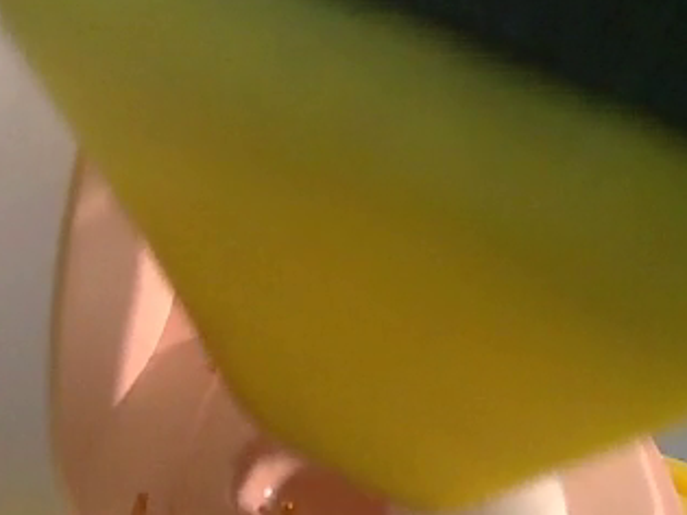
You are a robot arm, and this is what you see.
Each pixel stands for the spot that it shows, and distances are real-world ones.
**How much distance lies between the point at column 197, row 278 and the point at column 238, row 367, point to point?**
0.7 centimeters.

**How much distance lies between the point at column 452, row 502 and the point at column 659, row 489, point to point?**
2.7 centimeters.

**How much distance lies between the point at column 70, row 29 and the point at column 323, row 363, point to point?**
1.7 centimeters.

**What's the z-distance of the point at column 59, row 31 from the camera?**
3.0 centimeters.

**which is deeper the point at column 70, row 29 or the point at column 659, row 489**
The point at column 659, row 489.

